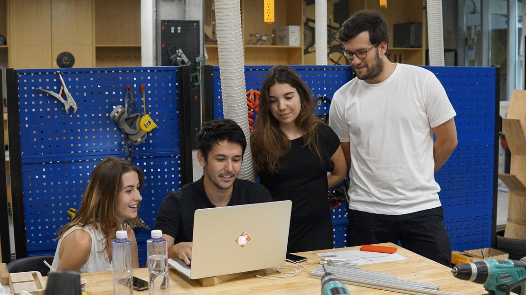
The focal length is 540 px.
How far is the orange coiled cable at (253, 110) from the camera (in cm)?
299.0
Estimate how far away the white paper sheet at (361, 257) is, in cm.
213.7
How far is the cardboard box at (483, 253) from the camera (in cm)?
366.4
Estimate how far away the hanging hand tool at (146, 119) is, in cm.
284.8
